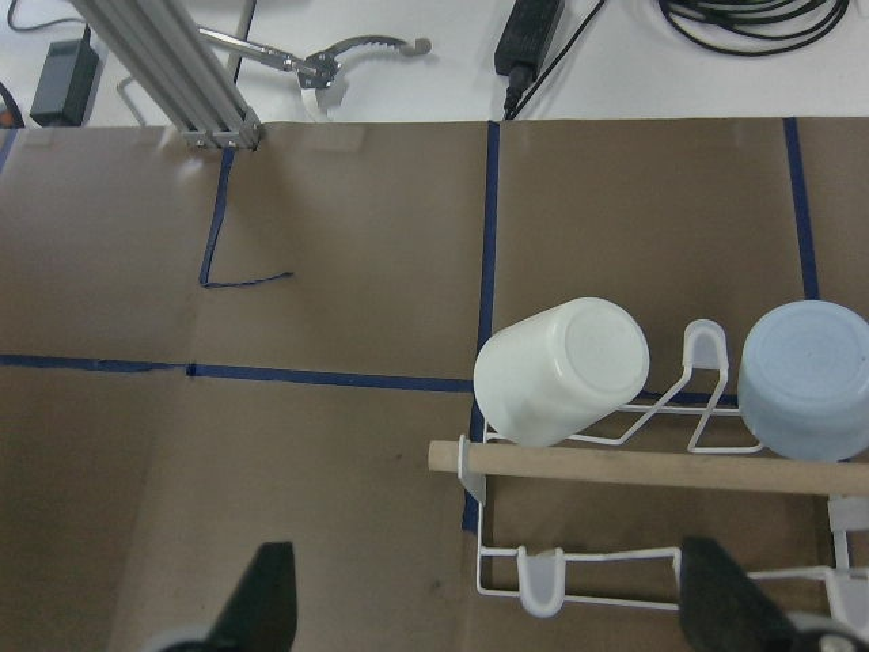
(1) The cup at 550,374: how do the jaws need to move on all three axes to get there in inches?
Solution: Roughly 1.7 inches to the right, 0.7 inches up and 5.8 inches forward.
